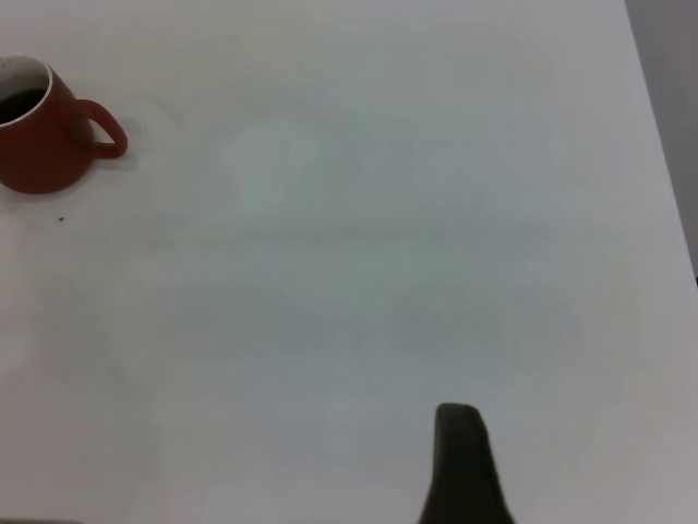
(1) Which has more distance from the camera: pixel (416, 215) or pixel (56, 447)?
Solution: pixel (416, 215)
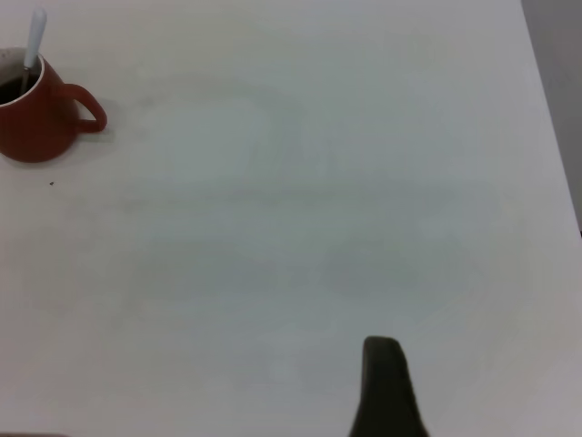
(2) Which has more distance from the camera: the cup at (32, 123) or pixel (465, 67)?
Solution: pixel (465, 67)
